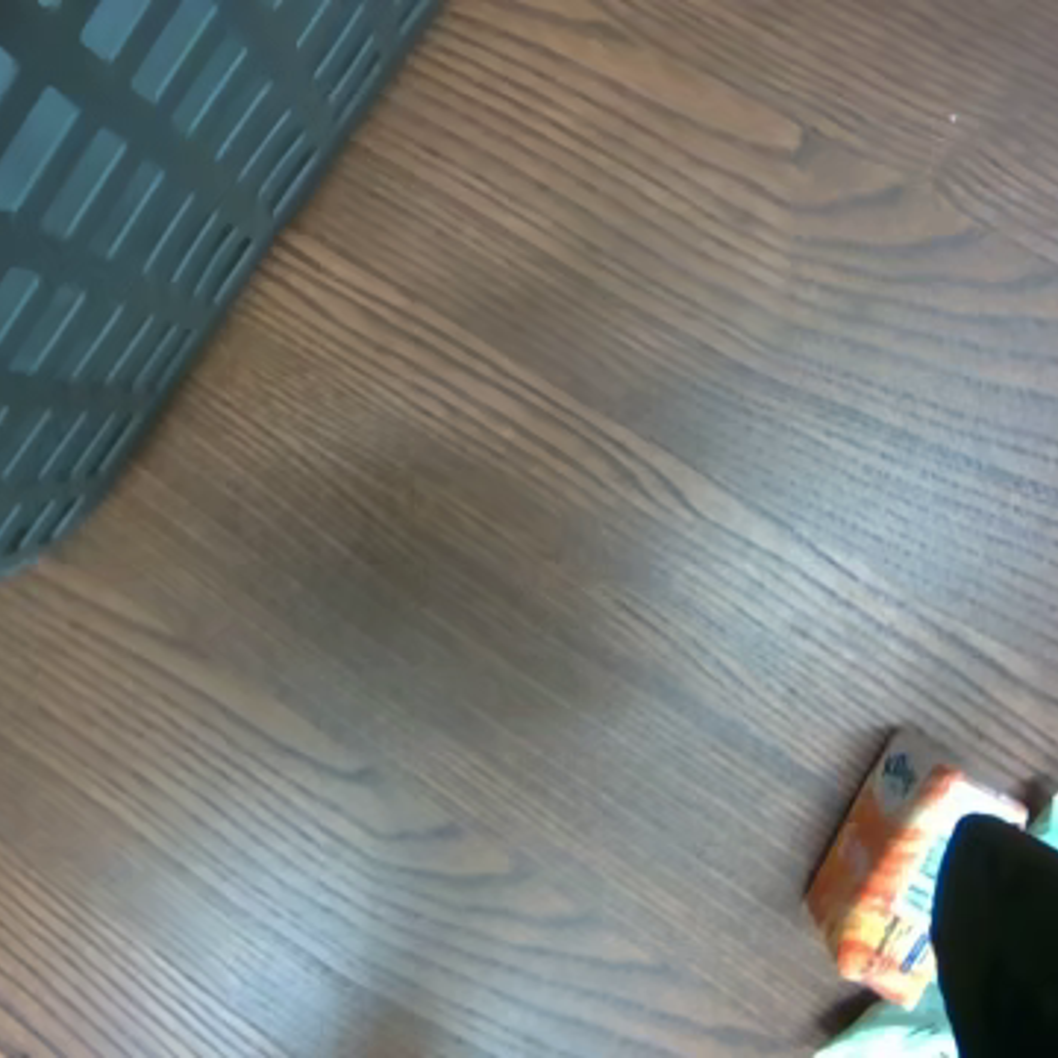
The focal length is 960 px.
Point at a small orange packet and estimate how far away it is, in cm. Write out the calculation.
Location: (874, 883)
Edges: (843, 976), (962, 773)
Span in pixels = √((962 - 843)² + (976 - 773)²) = 235 px
Physical span ≈ 7.4 cm
Depth = focal length × physical span / span in pixels = 960 × 7.4 / 235 = 30.2 cm
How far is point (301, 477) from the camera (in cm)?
37.4
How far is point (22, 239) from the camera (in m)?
0.208
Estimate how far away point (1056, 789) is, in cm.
33.2
